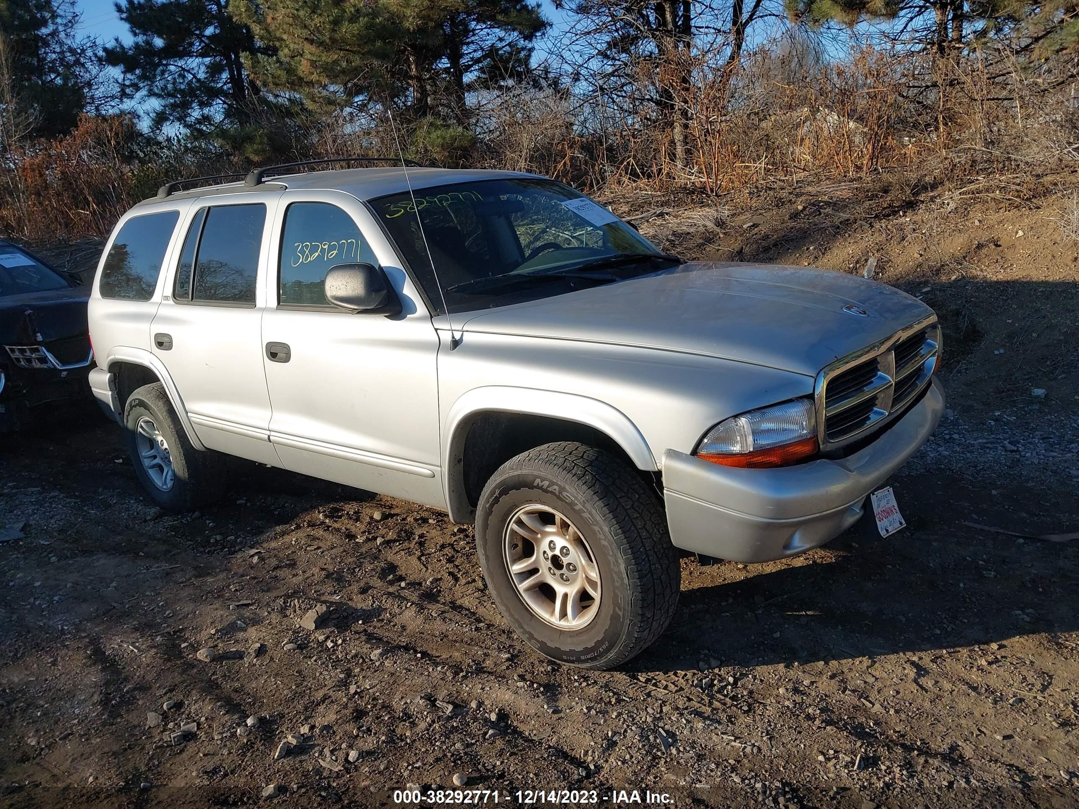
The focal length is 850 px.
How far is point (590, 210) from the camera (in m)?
4.65
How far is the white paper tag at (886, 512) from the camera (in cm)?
324.8
